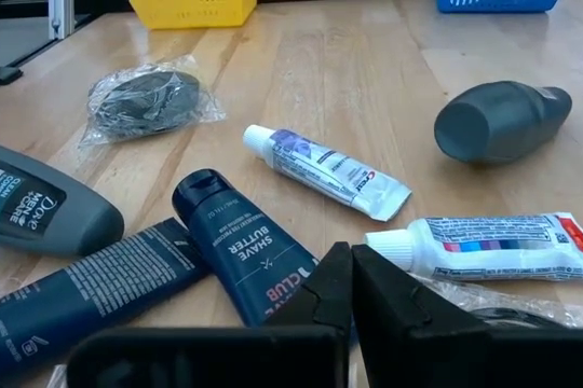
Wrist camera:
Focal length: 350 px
**In a horizontally flipped copy of this image, which side of the dark grey bottle located at (502, 119) would the dark oblong bottle located at (31, 210) be on, right or left?**
right

**From the camera's view, which way should the dark grey bottle located at (502, 119) not be slid if it is meant to get closer to the dark oblong bottle located at (31, 210) sideways: left or right?**
right

